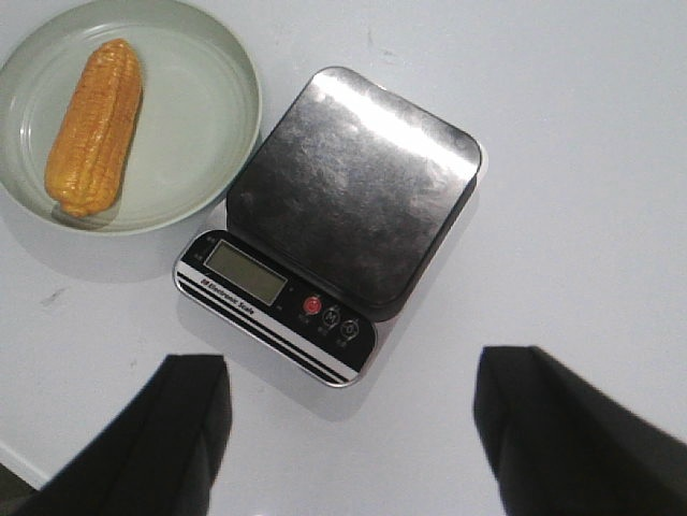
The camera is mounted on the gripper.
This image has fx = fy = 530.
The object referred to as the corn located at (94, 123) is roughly 0.13 metres long.
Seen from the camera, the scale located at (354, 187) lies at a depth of 0.35 metres.
